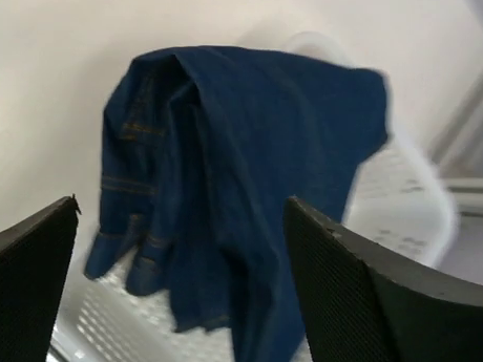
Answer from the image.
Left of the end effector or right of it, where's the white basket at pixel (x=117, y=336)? Left
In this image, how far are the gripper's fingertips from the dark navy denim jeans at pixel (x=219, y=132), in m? Roughly 0.098 m
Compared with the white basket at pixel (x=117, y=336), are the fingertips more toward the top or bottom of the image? Top
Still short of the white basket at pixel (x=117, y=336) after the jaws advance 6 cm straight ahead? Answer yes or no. No
